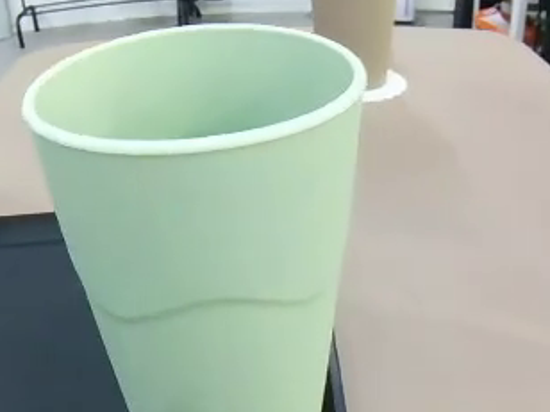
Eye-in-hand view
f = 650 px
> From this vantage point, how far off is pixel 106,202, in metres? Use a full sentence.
The range from the camera to pixel 106,202 is 0.135 metres.
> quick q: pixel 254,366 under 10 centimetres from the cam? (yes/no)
no
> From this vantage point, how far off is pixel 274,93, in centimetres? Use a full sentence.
The depth of pixel 274,93 is 19.6 centimetres.
